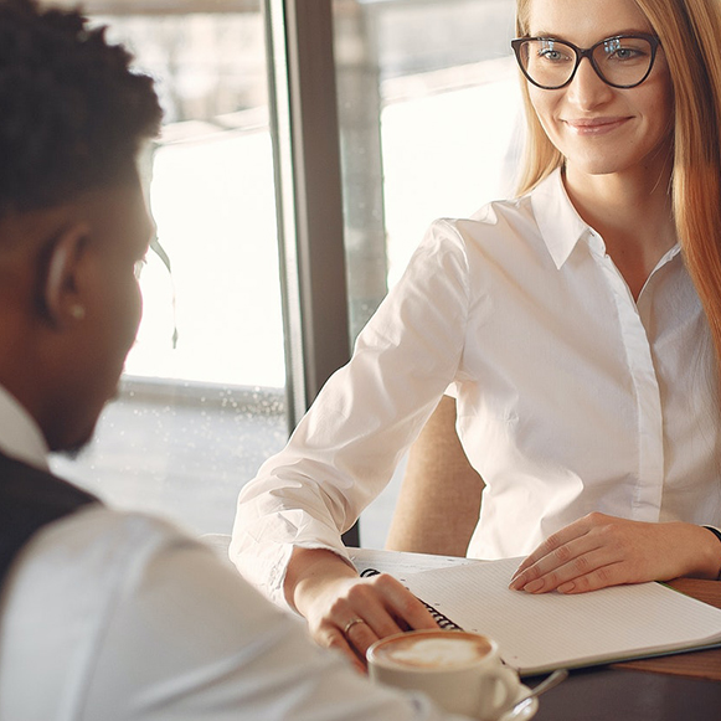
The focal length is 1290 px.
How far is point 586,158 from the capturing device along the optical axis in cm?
178

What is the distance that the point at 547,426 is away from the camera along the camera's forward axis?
1.77 m

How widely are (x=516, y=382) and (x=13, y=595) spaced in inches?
48.1

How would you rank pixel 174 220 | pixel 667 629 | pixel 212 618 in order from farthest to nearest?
pixel 174 220 → pixel 667 629 → pixel 212 618

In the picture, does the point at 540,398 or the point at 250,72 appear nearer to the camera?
the point at 540,398

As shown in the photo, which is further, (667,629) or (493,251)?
(493,251)

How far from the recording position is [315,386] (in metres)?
2.60

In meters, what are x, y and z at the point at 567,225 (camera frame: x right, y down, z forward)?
(0.29, -0.19, 1.83)

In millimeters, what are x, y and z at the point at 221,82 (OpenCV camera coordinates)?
(-273, -545, 2525)

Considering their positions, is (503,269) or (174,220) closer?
(503,269)

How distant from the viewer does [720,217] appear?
5.81 ft

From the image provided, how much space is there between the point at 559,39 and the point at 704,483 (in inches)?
24.9

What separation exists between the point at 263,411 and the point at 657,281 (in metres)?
1.08

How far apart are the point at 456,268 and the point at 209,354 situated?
87 centimetres

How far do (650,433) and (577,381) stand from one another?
119mm

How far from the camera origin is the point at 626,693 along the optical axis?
3.60 ft

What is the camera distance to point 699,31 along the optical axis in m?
1.72

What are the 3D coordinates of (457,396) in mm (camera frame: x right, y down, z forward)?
(141, 53, 1885)

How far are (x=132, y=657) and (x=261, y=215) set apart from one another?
2.01 m

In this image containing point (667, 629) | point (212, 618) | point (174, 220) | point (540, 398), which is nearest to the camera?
point (212, 618)

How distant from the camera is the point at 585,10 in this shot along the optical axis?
1.73 metres

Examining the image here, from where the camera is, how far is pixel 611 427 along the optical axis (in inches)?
69.0

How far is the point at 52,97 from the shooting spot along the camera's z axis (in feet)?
2.43
